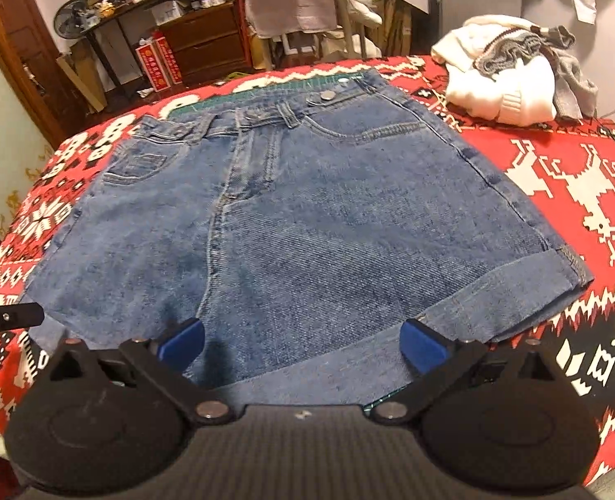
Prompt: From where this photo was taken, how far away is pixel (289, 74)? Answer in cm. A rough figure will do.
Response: That's 40 cm.

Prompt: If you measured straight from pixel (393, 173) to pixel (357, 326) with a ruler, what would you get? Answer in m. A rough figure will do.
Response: Around 0.13 m, point to point.

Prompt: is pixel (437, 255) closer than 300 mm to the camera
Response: Yes

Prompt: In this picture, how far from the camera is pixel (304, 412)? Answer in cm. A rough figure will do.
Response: 5 cm.

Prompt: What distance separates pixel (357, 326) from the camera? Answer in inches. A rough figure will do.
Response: 7 in, roughly.

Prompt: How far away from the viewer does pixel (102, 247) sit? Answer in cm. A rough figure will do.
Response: The depth is 24 cm.

